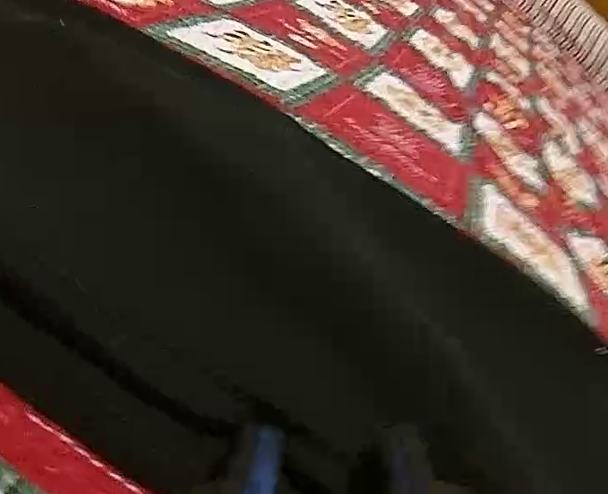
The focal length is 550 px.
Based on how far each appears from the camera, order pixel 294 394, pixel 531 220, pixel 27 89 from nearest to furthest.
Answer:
pixel 294 394, pixel 27 89, pixel 531 220

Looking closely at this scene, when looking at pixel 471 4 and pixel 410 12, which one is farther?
pixel 471 4

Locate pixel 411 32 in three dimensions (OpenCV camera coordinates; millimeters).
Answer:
(106, -217, 521)

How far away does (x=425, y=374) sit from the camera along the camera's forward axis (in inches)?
5.24

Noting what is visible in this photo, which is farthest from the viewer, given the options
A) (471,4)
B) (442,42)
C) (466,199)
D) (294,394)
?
(471,4)

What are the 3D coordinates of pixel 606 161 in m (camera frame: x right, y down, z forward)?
(0.423, -0.128, 0.690)

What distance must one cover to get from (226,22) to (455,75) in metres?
0.269

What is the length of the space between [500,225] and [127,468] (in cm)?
22.6

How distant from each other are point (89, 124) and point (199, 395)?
0.313 ft

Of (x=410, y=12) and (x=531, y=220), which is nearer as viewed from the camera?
(x=531, y=220)

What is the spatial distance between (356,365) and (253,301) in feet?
0.103

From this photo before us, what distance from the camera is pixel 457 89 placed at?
1.570 feet

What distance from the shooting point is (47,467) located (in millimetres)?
106

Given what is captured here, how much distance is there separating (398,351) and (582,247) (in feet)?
0.988

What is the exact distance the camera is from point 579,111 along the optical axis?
0.799m

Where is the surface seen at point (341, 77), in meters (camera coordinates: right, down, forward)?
(0.023, -0.107, 0.336)

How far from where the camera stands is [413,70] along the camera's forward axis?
0.447 meters

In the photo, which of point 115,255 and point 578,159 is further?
point 578,159

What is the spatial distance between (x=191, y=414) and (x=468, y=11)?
0.840 m

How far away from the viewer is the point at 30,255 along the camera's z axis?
0.132m

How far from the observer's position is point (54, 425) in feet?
0.373

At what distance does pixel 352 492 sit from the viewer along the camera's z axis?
0.120m

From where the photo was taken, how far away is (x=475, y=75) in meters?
0.547
